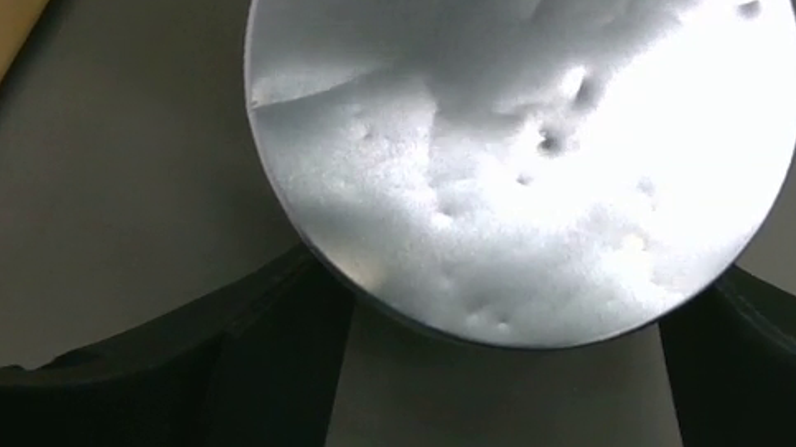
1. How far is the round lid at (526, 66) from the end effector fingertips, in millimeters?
Around 68 millimeters.
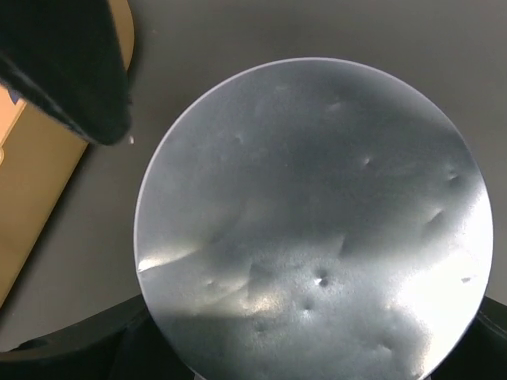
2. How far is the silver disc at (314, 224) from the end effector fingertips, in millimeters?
Around 68 millimeters.
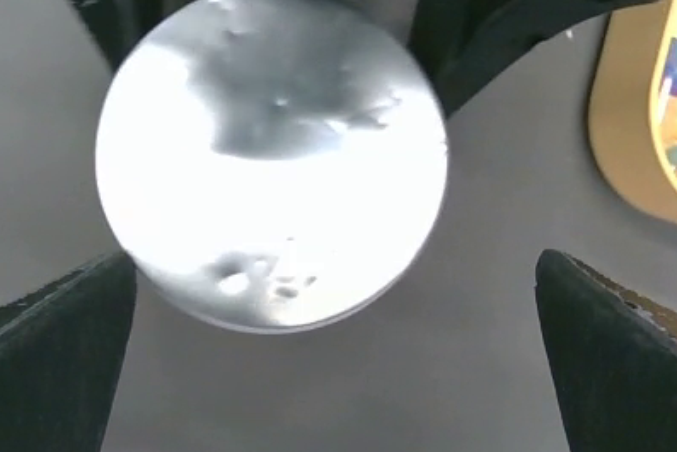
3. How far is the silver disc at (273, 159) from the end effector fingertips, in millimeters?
Around 30 millimeters.
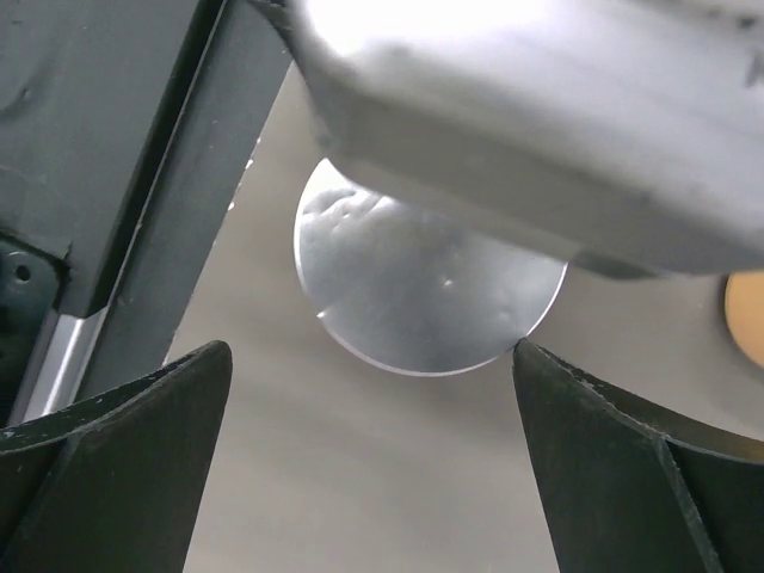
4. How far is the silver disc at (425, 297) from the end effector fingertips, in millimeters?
Around 26 millimeters.
